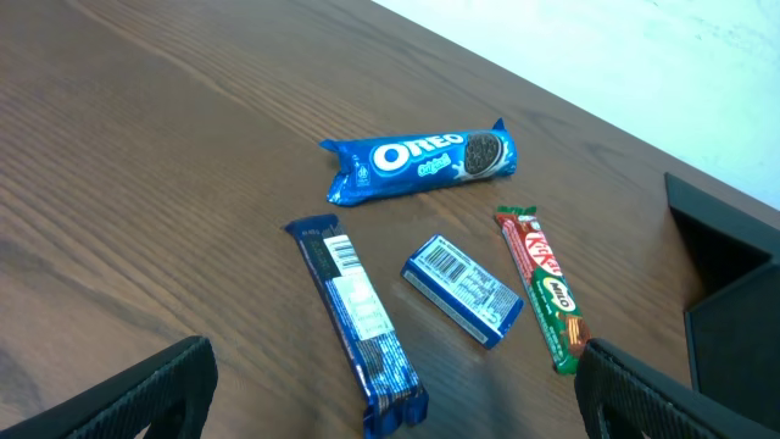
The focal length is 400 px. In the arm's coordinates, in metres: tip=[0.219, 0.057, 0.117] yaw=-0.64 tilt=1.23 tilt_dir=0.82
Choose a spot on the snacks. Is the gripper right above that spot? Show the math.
Snacks: at (396, 412)
Going straight down, the gripper lands: below the picture
Gap right in the picture ≈ 0.039 m
Gap up in the picture ≈ 0.026 m
Picture right, in the arm's axes = (cos(yaw), sin(yaw)) = (cos(-0.64), sin(-0.64)) = (0.802, -0.597)
Picture up, in the arm's axes = (-sin(yaw), cos(yaw)) = (0.597, 0.802)
Move = gap right × picture right + gap up × picture up = 0.039 × (0.802, -0.597) + 0.026 × (0.597, 0.802) = (0.047, -0.002) m
New position = tip + move = (0.219, 0.057) + (0.047, -0.002) = (0.266, 0.055) m
Length of the move = √(0.047² + (-0.002)²) = 0.047 m
Lined up (within 0.02 m)? 0.047 ≥ 0.02, so no
